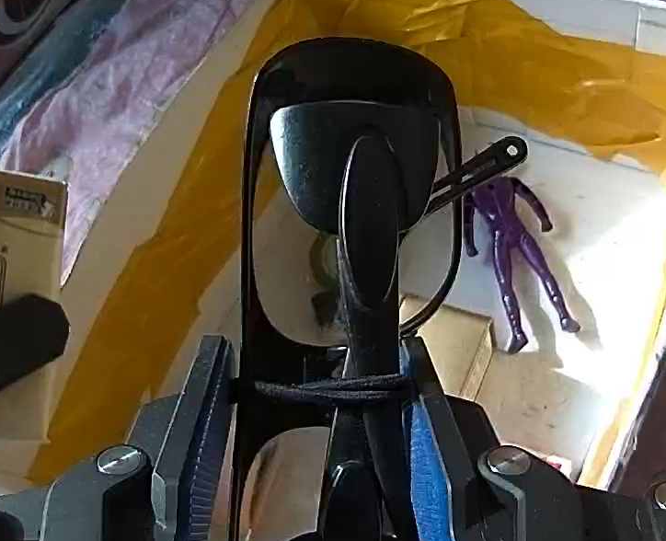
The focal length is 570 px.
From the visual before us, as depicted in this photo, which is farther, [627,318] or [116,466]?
[627,318]

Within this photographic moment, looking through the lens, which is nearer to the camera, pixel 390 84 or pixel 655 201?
pixel 390 84

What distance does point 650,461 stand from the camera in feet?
0.757

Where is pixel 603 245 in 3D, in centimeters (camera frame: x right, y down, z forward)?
(14.7, -1.1, 28.3)

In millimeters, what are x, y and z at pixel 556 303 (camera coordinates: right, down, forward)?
(112, 18, 268)

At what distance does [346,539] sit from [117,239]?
0.199 m

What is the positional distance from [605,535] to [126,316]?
0.248 meters

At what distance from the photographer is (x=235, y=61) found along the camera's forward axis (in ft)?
0.921

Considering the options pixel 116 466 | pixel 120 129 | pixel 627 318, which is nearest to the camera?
pixel 116 466

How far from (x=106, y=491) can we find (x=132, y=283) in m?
0.209

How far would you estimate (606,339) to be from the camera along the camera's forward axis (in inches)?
10.35

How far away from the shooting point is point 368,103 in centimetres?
11.3

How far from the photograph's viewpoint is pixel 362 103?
113 mm

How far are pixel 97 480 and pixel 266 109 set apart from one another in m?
0.082

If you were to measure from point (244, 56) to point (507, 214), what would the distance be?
0.165m

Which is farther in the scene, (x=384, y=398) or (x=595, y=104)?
(x=595, y=104)

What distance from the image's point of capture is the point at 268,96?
0.118 meters

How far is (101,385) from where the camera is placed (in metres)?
0.272

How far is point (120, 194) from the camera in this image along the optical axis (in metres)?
0.250

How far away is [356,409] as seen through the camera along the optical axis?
109mm

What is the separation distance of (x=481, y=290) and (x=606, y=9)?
6.13 inches

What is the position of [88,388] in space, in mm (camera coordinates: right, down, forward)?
(-123, 63, 266)

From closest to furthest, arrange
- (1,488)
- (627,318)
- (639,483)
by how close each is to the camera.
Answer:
(1,488)
(639,483)
(627,318)
